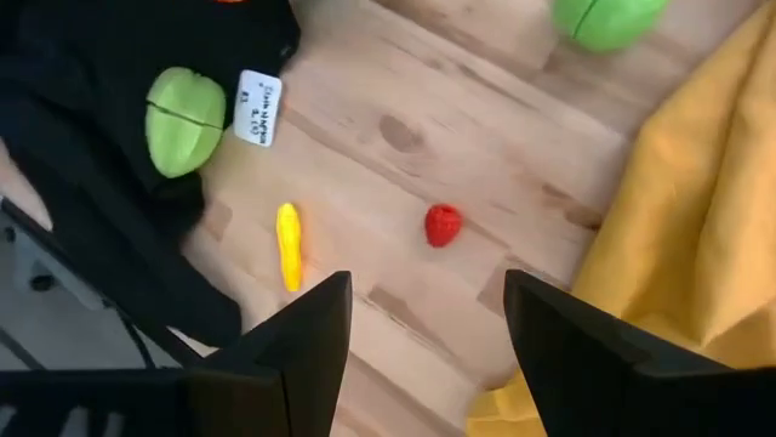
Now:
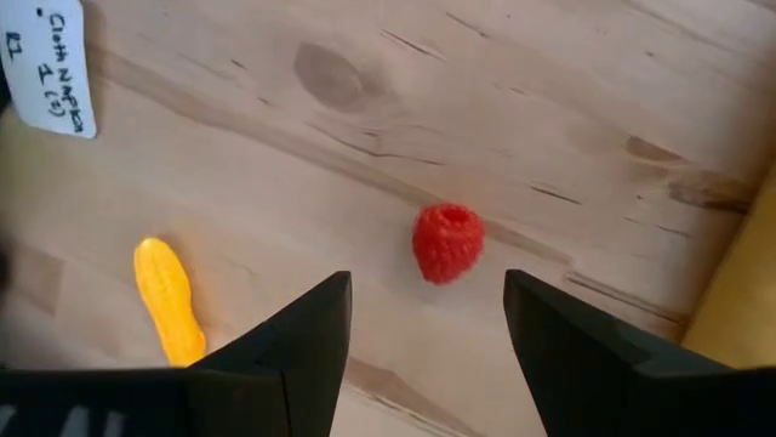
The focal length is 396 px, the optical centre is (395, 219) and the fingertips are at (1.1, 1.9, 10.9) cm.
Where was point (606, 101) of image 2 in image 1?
[533, 163]
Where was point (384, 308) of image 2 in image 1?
[405, 259]
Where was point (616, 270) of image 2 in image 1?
[535, 256]
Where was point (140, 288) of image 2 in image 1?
[277, 229]
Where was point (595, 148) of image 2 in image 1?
[526, 187]
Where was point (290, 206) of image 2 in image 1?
[364, 196]
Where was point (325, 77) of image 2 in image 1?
[394, 132]
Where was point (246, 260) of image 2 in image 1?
[335, 223]
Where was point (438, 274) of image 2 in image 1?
[435, 242]
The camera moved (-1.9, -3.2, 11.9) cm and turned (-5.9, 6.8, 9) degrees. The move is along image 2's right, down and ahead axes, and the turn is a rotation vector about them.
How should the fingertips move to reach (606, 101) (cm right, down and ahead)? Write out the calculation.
Same point in image 1: (533, 163)
Lens distortion: small
With the camera's turn undone = (533, 163) rotated by (5.9, -6.8, -9) degrees = (471, 106)
Shift in x = 471 - 606 = -135 px
Pixels from centre = 471 - 395 = 76 px
Depth = (focal length * move right - pixels from centre * move ahead) / shift = (396 * (-1.9) - 76 * 11.9) / (-135) = (-752.4 - 904.4) / (-135) = -1656.8 / (-135) = 12.3 cm
Right of the camera = (x - centre x) * depth / focal length = (606 - 395) * 12.3 / 396 = 6.6 cm
Down from the camera = (y - centre y) * depth / focal length = (101 - 219) * 12.3 / 396 = -3.7 cm
Offset = (right, down, depth) - fingertips = (6.6, -3.7, 12.3) - (1.1, 1.9, 10.9) = (5.5, -5.6, 1.4) cm
Between the fingers? no
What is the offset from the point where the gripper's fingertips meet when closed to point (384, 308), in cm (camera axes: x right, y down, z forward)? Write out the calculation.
Same point in image 1: (405, 259)
Lens distortion: small
With the camera's turn undone = (405, 259) rotated by (5.9, -6.8, -9) degrees = (361, 220)
Shift in y = 220 - 308 = -88 px
Pixels from centre = 220 - 219 = 1 px
Depth = (focal length * move down - pixels from centre * move ahead) / shift = (396 * (-3.2) - 1 * 11.9) / (-88) = (-1267.2 - 11.9) / (-88) = -1279.1 / (-88) = 14.5 cm
Right of the camera = (x - centre x) * depth / focal length = (384 - 395) * 14.5 / 396 = -0.4 cm
Down from the camera = (y - centre y) * depth / focal length = (308 - 219) * 14.5 / 396 = 3.3 cm
Offset = (right, down, depth) - fingertips = (-0.4, 3.3, 14.5) - (1.1, 1.9, 10.9) = (-1.5, 1.4, 3.6) cm
Between the fingers? no
